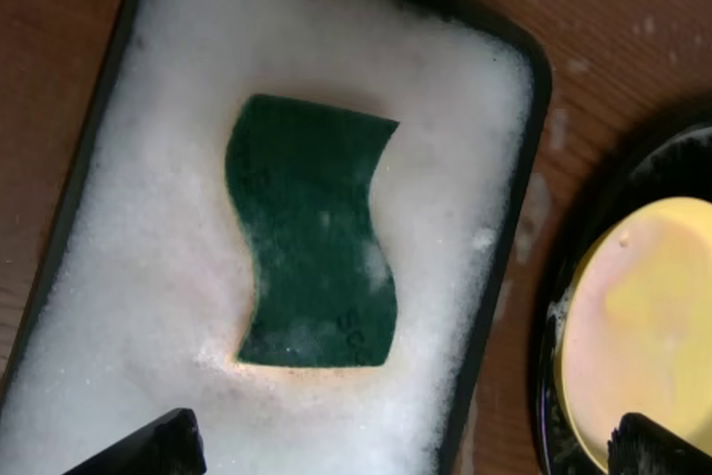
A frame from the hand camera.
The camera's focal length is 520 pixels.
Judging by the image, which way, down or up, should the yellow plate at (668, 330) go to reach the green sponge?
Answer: up
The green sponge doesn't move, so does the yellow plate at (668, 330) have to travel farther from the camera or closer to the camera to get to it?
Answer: closer
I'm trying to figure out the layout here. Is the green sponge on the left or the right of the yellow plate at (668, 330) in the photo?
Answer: left
